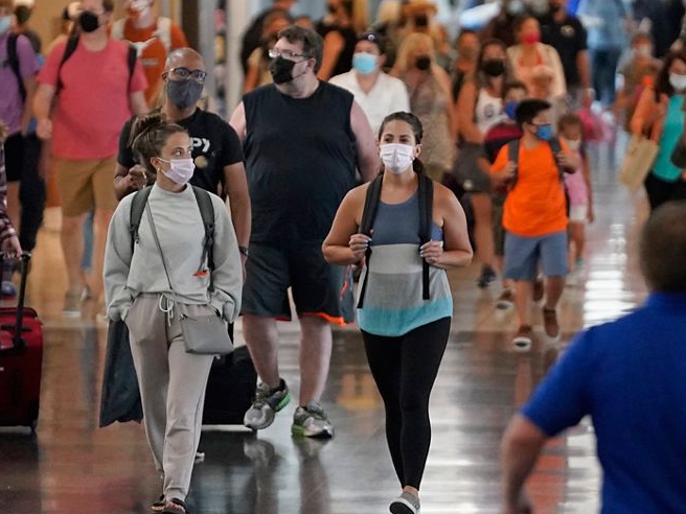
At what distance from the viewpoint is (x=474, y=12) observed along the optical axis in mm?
61410

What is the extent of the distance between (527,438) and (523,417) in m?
0.05

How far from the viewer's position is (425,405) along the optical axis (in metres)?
16.3

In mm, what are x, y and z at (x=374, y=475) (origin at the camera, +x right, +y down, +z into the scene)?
(135, 926, 18424)

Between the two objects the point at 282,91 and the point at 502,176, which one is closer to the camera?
the point at 282,91

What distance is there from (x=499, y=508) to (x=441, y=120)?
42.5 ft

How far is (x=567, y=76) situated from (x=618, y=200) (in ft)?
4.51

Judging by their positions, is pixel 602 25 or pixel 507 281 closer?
pixel 507 281

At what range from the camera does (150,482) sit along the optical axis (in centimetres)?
1819

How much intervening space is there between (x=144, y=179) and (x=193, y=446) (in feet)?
6.22

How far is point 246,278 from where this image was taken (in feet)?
63.7

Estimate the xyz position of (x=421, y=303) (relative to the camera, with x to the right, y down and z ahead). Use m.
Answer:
(0.29, 0.17, 16.26)

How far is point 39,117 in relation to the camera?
2722 centimetres

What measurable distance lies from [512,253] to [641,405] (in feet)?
55.3

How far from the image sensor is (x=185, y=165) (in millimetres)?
16277

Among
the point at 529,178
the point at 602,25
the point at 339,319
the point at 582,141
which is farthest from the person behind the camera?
the point at 602,25

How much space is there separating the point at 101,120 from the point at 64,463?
842 cm

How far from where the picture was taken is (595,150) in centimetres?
5786

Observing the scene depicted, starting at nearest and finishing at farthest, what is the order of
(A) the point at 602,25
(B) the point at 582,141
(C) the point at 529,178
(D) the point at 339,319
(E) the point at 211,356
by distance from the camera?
(E) the point at 211,356 → (D) the point at 339,319 → (C) the point at 529,178 → (B) the point at 582,141 → (A) the point at 602,25

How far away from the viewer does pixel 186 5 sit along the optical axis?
51.9 metres

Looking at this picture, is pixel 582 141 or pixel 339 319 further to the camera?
pixel 582 141

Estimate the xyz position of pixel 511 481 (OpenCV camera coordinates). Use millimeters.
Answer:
(339, 450, 8746)

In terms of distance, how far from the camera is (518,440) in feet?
28.3
